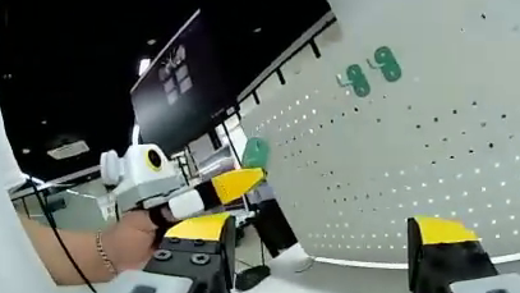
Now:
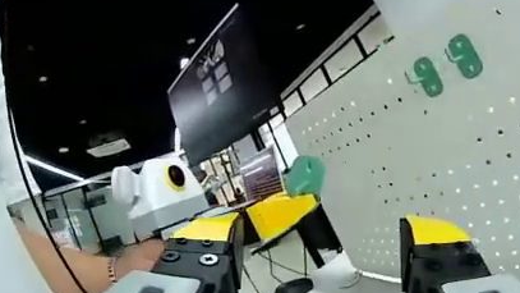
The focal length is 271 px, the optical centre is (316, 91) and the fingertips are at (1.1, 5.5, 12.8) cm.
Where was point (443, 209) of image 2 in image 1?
[397, 204]
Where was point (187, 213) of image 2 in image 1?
[164, 188]
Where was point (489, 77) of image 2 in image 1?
[426, 82]
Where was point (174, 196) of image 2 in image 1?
[153, 175]
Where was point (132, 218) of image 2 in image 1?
[117, 194]
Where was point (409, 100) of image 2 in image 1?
[345, 100]
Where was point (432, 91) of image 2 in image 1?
[361, 92]
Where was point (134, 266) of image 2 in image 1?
[121, 239]
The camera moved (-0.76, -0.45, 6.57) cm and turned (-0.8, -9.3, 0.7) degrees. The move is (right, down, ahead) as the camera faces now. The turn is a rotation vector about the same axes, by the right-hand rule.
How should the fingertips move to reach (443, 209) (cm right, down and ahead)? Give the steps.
Match in image 1: (397, 204)
Lens distortion: too large to triangulate
Depth by eye ≈ 29.2 cm
Right of the camera ≈ 16.0 cm
Down from the camera ≈ 14.8 cm
From the fingertips = (right, down, depth) − fingertips = (16.0, 14.8, 29.2) − (1.1, 5.5, 12.8) = (14.9, 9.3, 16.4) cm
Is that point where the fingertips would close? no
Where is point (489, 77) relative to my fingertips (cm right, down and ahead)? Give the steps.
Match in image 1: (426, 82)
Lens distortion: too large to triangulate
Depth by eye ≈ 22.2 cm
Right of the camera ≈ 16.6 cm
Down from the camera ≈ -1.4 cm
From the fingertips = (right, down, depth) − fingertips = (16.6, -1.4, 22.2) − (1.1, 5.5, 12.8) = (15.5, -6.9, 9.4) cm
Is that point where the fingertips would close? no
